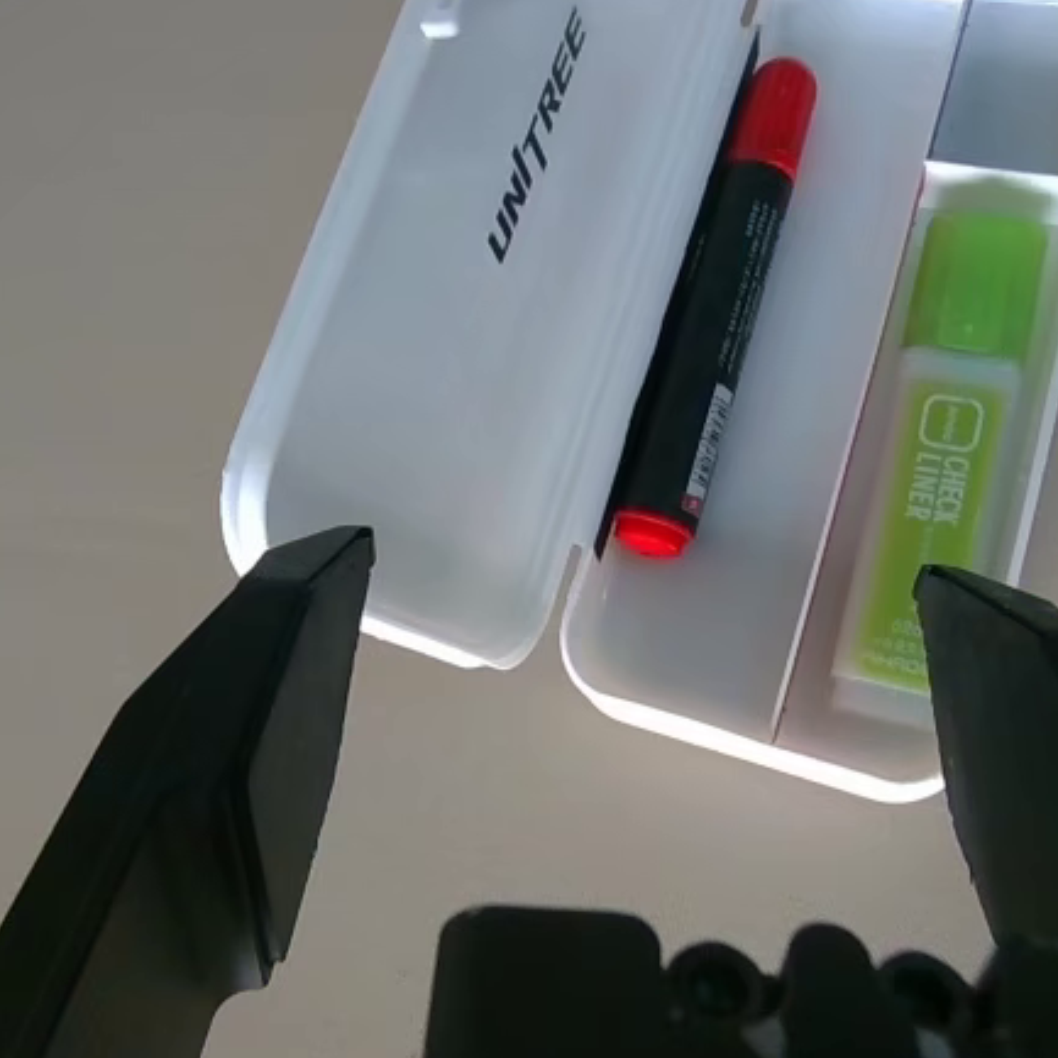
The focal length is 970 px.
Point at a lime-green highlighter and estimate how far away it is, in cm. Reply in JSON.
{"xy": [939, 433], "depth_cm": 20.2}
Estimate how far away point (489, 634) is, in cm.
19.0
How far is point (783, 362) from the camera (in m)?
0.220
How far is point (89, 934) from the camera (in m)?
0.065
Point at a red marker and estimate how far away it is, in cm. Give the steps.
Position in the image: (712, 318)
Edge pixels: (673, 294), (755, 318)
Span in the image = √((755 - 673)² + (318 - 294)²) = 85 px
True span ≈ 2.0 cm
Depth = focal length · true span / span in the image = 970 · 2.0 / 85 = 22.8 cm
